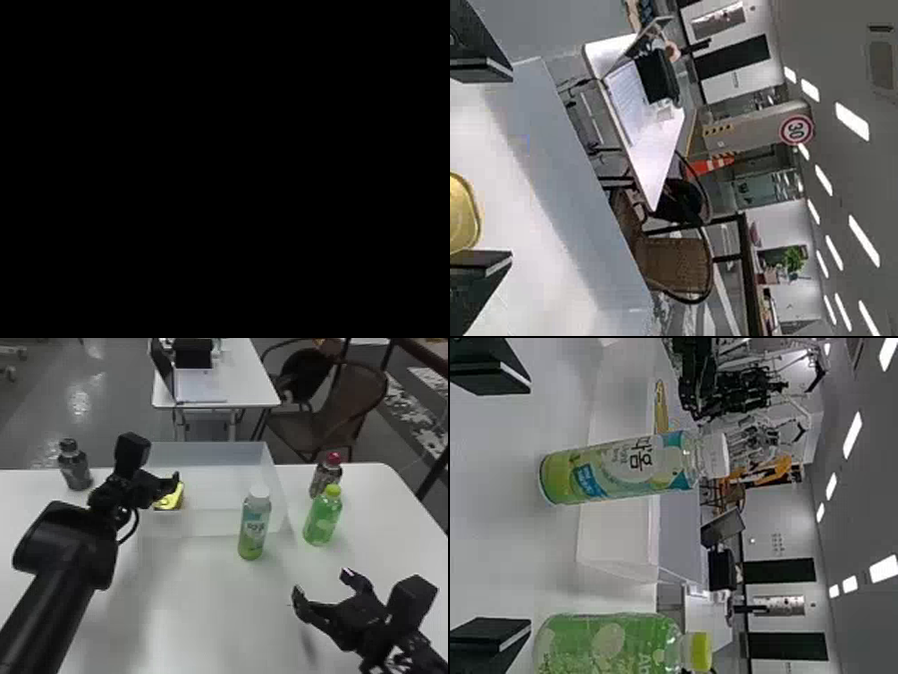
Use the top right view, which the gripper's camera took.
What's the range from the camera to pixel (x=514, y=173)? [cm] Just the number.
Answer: 33.2
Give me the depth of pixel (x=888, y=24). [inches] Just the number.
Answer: 129.6
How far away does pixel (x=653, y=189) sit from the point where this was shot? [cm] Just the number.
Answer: 115.0
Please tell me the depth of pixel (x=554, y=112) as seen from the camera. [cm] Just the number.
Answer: 31.2
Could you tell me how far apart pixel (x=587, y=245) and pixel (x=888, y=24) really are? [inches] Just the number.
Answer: 158.9
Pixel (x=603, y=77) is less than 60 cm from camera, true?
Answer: no
